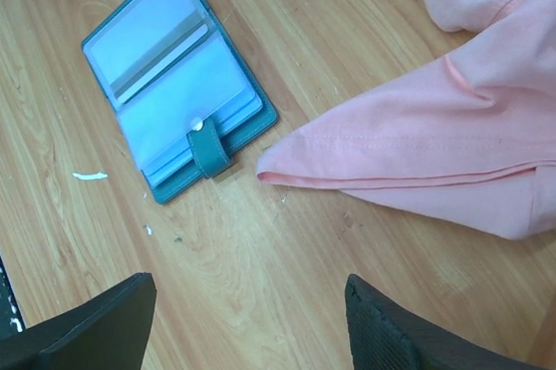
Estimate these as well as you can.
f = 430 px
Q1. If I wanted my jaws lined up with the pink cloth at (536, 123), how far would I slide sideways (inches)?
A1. right: 5.8

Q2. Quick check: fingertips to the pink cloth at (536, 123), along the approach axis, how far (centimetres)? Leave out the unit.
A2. 10.2

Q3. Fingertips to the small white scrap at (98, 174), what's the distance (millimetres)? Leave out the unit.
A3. 224

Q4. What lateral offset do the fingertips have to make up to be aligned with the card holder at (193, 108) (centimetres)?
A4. left: 4.0

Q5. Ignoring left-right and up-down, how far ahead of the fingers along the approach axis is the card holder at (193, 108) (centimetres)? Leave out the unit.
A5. 16.3

